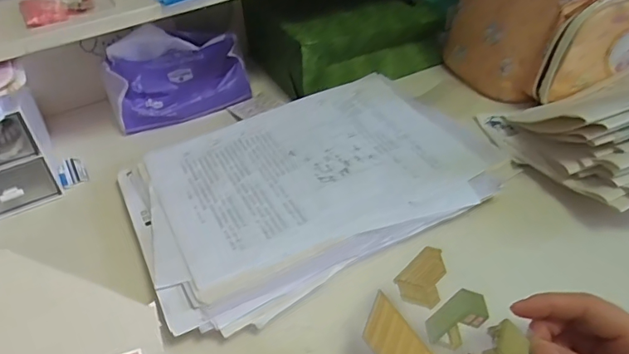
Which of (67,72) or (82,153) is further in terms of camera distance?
(67,72)

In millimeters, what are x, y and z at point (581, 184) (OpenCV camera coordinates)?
(224, 6, 418)

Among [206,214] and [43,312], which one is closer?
[43,312]

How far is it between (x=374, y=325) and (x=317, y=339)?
55mm

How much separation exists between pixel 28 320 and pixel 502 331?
0.25 m

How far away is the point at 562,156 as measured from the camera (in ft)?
1.42

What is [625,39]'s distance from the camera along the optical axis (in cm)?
49.7

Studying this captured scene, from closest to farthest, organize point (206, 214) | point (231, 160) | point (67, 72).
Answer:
point (206, 214) → point (231, 160) → point (67, 72)

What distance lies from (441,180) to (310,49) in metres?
0.21

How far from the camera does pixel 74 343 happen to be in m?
0.19

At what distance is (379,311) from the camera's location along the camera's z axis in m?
0.32

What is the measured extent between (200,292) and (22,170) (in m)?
0.28

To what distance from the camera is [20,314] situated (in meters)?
0.18

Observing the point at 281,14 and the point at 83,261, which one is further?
the point at 281,14

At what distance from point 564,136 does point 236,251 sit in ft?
0.97

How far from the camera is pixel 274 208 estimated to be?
42.2 centimetres

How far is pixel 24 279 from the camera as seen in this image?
18.3cm

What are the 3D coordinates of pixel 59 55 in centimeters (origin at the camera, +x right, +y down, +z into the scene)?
(-29.6, -14.1, 58.0)

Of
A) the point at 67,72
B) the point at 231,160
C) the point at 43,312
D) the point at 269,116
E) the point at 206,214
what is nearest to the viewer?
the point at 43,312

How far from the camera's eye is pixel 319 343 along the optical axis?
13.77 inches

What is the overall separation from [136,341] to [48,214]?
0.31 meters

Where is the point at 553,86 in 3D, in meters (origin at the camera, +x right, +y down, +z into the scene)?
(0.241, -0.091, 0.503)

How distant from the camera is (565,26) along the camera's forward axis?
1.537 ft
